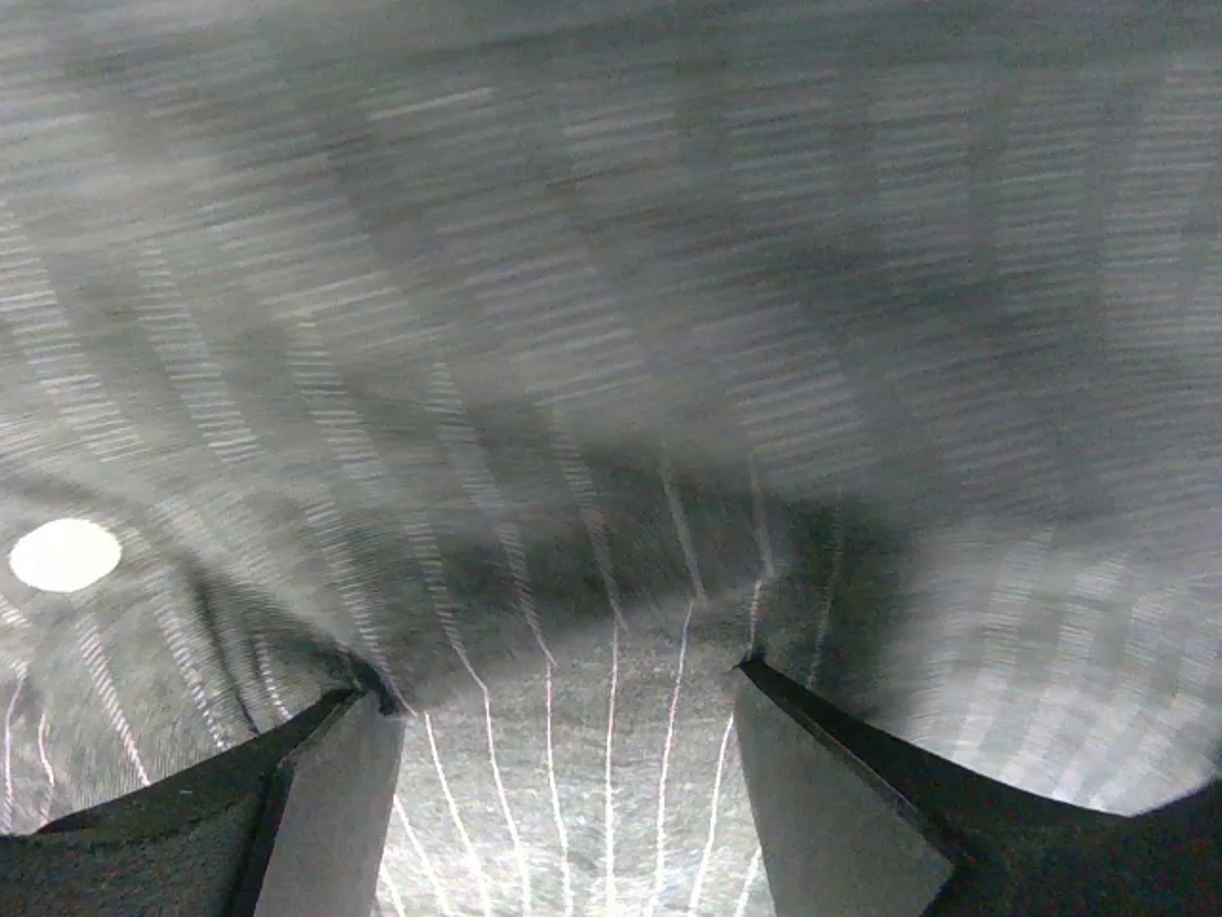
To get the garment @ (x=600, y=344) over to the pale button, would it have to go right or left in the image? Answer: Left.
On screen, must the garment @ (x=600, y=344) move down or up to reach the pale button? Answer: Down.
